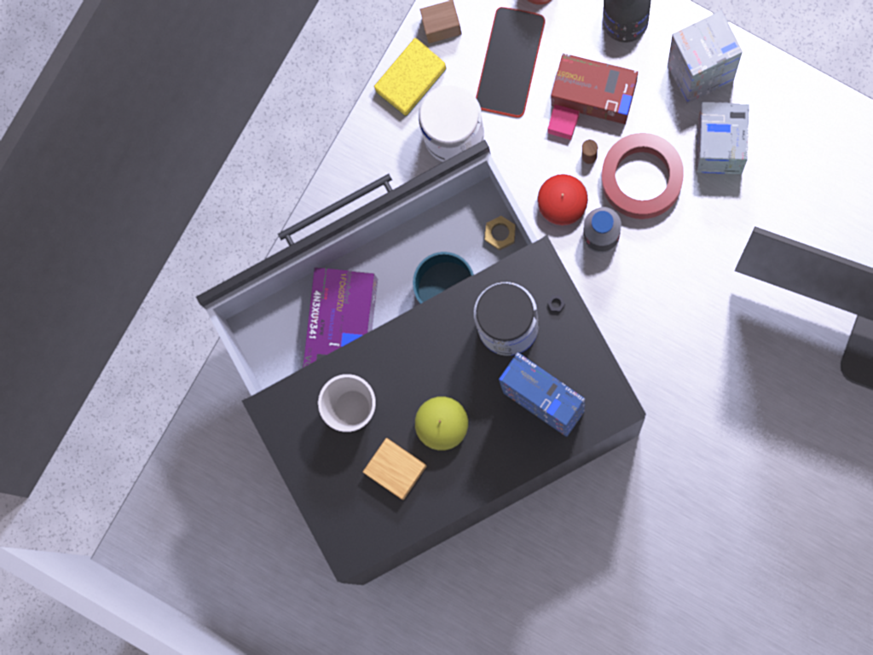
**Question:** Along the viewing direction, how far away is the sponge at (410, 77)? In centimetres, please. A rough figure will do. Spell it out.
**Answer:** Three hundred forty-seven centimetres.

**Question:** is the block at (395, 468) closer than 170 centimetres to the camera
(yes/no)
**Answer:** No.

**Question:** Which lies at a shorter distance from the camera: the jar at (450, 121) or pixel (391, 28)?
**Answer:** The jar at (450, 121).

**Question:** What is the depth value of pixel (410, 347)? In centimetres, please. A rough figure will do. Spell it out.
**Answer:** Three hundred thirteen centimetres.

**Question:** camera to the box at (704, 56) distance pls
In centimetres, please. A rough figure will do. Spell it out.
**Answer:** Three hundred twenty-nine centimetres.

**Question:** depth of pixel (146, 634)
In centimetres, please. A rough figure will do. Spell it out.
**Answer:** Two hundred ninety-three centimetres.

